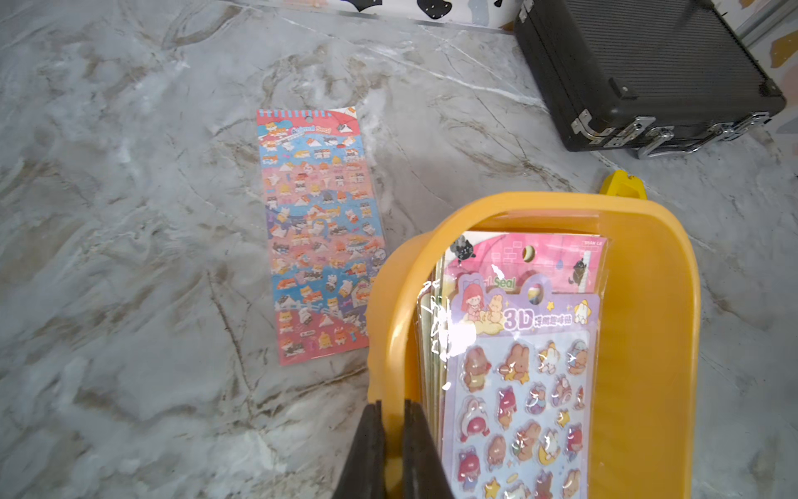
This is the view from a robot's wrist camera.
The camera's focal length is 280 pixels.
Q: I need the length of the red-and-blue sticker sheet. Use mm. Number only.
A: 212
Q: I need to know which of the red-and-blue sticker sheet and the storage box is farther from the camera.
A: red-and-blue sticker sheet
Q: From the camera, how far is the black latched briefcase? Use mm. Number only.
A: 304
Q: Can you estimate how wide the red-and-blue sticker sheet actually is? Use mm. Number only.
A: 92
